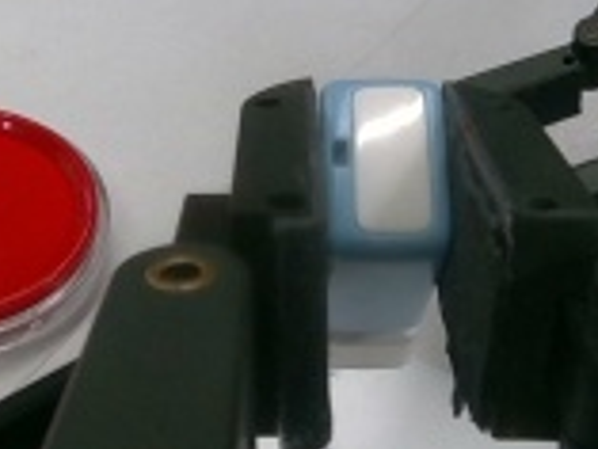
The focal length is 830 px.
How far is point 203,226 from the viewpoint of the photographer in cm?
9.3

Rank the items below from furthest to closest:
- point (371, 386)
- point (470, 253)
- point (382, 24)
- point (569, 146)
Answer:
point (382, 24)
point (569, 146)
point (371, 386)
point (470, 253)

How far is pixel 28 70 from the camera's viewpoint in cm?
27.8

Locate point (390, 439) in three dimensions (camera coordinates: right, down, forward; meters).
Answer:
(0.024, 0.055, 0.212)

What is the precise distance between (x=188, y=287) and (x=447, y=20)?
294mm

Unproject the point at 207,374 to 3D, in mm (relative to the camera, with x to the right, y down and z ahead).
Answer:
(-7, 12, 66)

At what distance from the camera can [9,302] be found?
0.672 ft

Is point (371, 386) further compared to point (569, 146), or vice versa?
point (569, 146)

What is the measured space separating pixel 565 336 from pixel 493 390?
0.010m

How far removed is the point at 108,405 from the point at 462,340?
47 mm

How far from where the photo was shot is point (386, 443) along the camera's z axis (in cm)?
21.1

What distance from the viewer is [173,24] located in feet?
1.011

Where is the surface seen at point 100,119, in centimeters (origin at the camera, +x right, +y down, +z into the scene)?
(-6.4, -3.4, 27.0)

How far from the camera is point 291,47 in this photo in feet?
1.030

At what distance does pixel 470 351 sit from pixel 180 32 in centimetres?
23.8

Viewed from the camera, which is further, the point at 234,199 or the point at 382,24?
the point at 382,24

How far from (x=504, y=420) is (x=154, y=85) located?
217 mm

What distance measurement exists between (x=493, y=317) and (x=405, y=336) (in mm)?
36

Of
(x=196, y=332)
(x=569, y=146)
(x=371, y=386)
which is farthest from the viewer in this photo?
(x=569, y=146)

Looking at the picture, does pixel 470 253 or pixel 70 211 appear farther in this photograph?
pixel 70 211

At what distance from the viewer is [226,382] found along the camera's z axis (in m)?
0.066

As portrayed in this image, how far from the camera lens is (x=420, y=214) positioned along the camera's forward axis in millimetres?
102

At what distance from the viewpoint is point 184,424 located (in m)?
0.061
